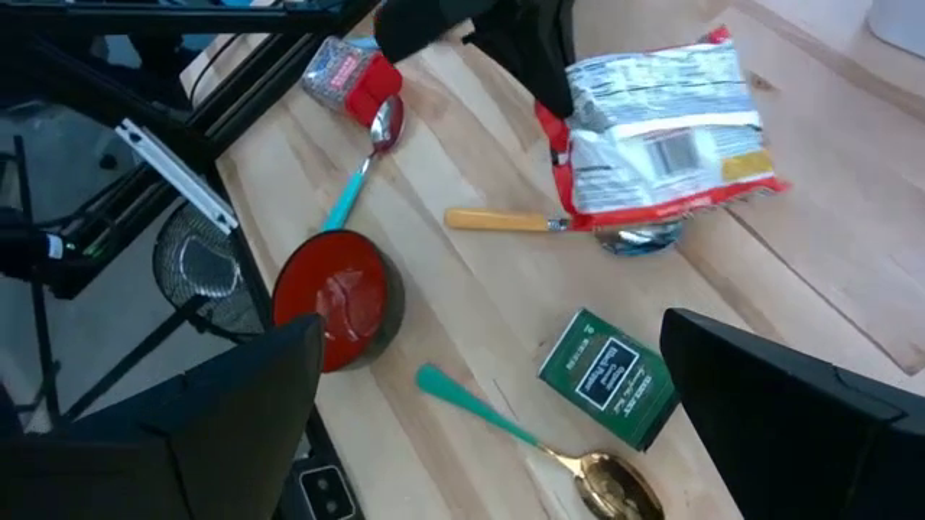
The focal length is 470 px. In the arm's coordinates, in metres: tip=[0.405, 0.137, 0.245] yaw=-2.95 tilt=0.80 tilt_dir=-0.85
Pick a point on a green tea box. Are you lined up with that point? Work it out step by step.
Green tea box: pixel (604, 373)
Spot straight below the gripper: (636, 379)
Offset right in the image ≈ -0.020 m
Offset up in the image ≈ 0.004 m
Image right, in the arm's axes = (cos(yaw), sin(yaw)) = (cos(-2.95), sin(-2.95)) = (-0.982, -0.190)
Image up, in the arm's axes = (-sin(yaw), cos(yaw)) = (0.190, -0.982)
Move = offset right × image right + offset up × image up = -0.020 × (-0.982, -0.190) + 0.004 × (0.190, -0.982) = (0.020, 0.000) m
Target = tip + move = (0.405, 0.137) + (0.020, 0.000) = (0.425, 0.137) m
Length of the move = √(0.020² + 0.000²) = 0.02000 m
Lined up (within 0.02 m)? 0.02000 ≥ 0.02, so no
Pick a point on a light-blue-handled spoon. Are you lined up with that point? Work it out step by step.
Light-blue-handled spoon: pixel (386, 124)
Spot straight below the gripper: (636, 379)
Offset right in the image ≈ -0.206 m
Offset up in the image ≈ 0.245 m
Image right, in the arm's axes = (cos(yaw), sin(yaw)) = (cos(-2.95), sin(-2.95)) = (-0.982, -0.190)
Image up, in the arm's axes = (-sin(yaw), cos(yaw)) = (0.190, -0.982)
Move = offset right × image right + offset up × image up = -0.206 × (-0.982, -0.190) + 0.245 × (0.190, -0.982) = (0.249, -0.201) m
Target = tip + move = (0.405, 0.137) + (0.249, -0.201) = (0.654, -0.064) m
Length of the move = √(0.249² + (-0.201)²) = 0.320 m
Lined up (within 0.02 m)? 0.320 ≥ 0.02, so no
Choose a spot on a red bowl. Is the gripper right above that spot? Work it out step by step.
Red bowl: pixel (338, 282)
Spot straight below the gripper: (636, 379)
Offset right in the image ≈ -0.228 m
Offset up in the image ≈ 0.084 m
Image right, in the arm's axes = (cos(yaw), sin(yaw)) = (cos(-2.95), sin(-2.95)) = (-0.982, -0.190)
Image up, in the arm's axes = (-sin(yaw), cos(yaw)) = (0.190, -0.982)
Move = offset right × image right + offset up × image up = -0.228 × (-0.982, -0.190) + 0.084 × (0.190, -0.982) = (0.240, -0.039) m
Target = tip + move = (0.405, 0.137) + (0.240, -0.039) = (0.645, 0.098) m
Length of the move = √(0.240² + (-0.039)²) = 0.243 m
Lined up (within 0.02 m)? 0.243 ≥ 0.02, so no
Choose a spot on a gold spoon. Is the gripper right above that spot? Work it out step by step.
Gold spoon: pixel (617, 497)
Spot straight below the gripper: (636, 379)
Offset right in the image ≈ -0.020 m
Offset up in the image ≈ -0.071 m
Image right, in the arm's axes = (cos(yaw), sin(yaw)) = (cos(-2.95), sin(-2.95)) = (-0.982, -0.190)
Image up, in the arm's axes = (-sin(yaw), cos(yaw)) = (0.190, -0.982)
Move = offset right × image right + offset up × image up = -0.020 × (-0.982, -0.190) + (-0.071) × (0.190, -0.982) = (0.006, 0.074) m
Target = tip + move = (0.405, 0.137) + (0.006, 0.074) = (0.411, 0.211) m
Length of the move = √(0.006² + 0.074²) = 0.074 m
Lined up (within 0.02 m)? 0.074 ≥ 0.02, so no
